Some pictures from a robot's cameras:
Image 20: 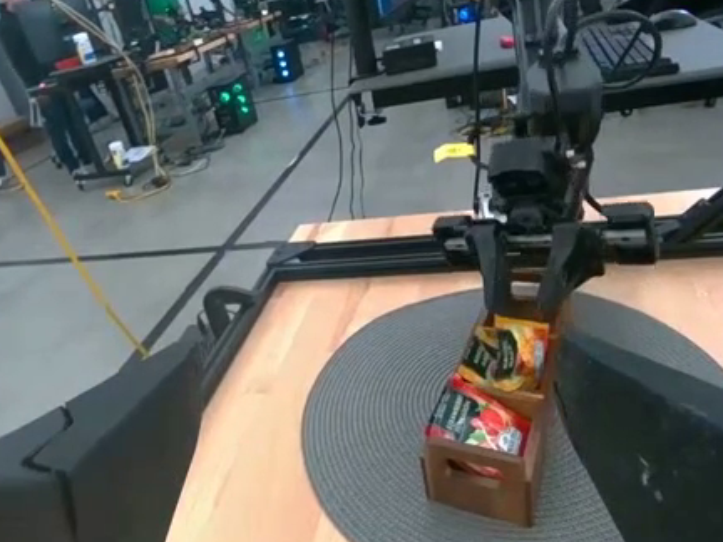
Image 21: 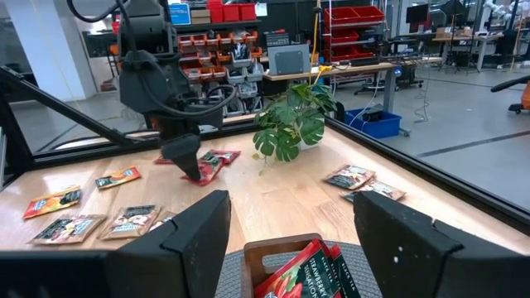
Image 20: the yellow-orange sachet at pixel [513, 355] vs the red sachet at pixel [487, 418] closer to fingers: the red sachet
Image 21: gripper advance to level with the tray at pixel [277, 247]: 9.0 centimetres
